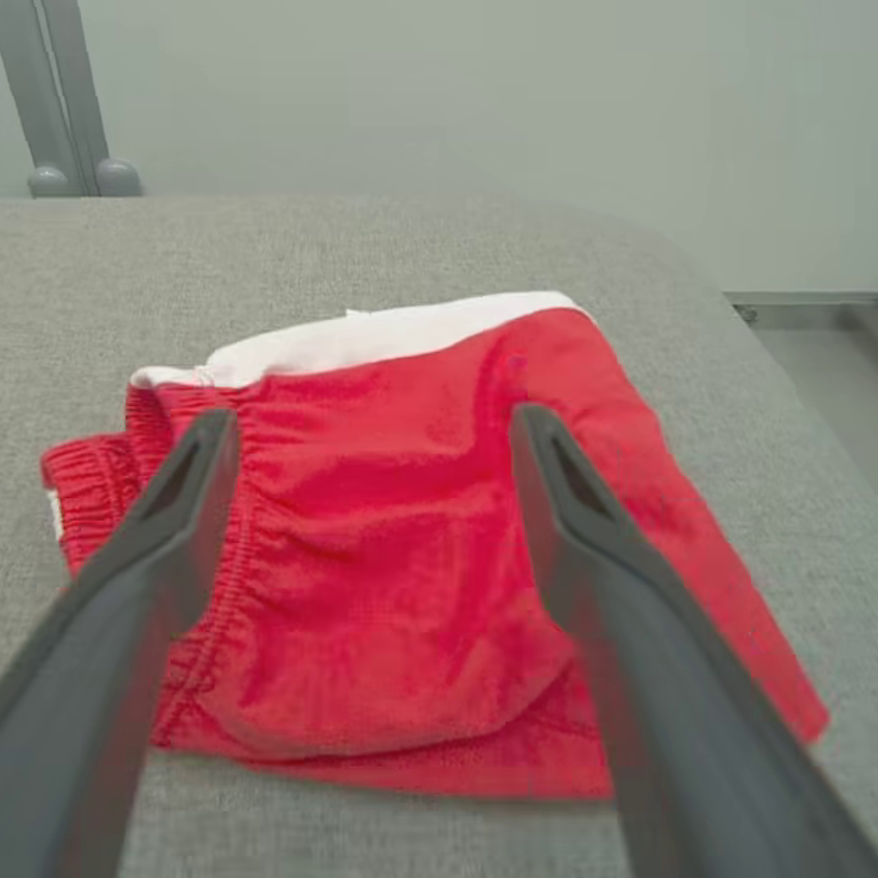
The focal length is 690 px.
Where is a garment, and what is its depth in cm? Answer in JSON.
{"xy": [377, 670], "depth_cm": 15.3}
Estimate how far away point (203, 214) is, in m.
0.355
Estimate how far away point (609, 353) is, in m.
0.234
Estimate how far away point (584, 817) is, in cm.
16.1
